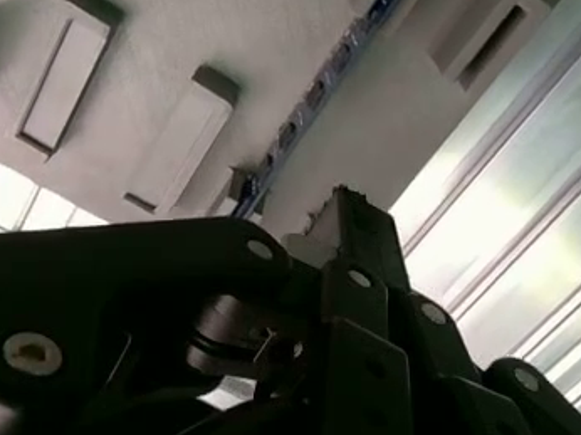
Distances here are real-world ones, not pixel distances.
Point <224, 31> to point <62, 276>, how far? 6 in.
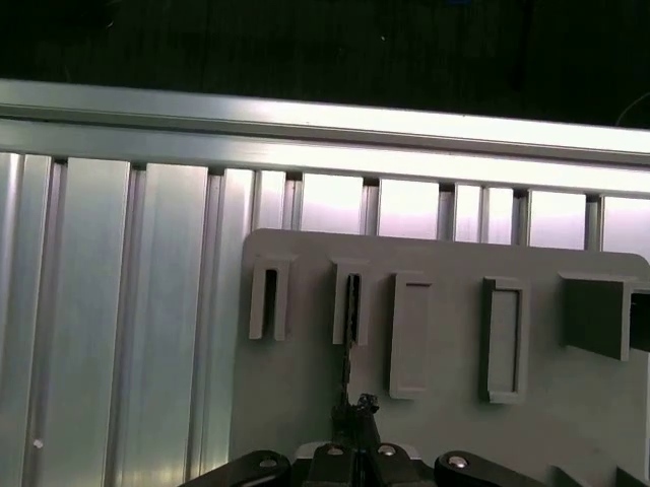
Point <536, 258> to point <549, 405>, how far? 3 in.
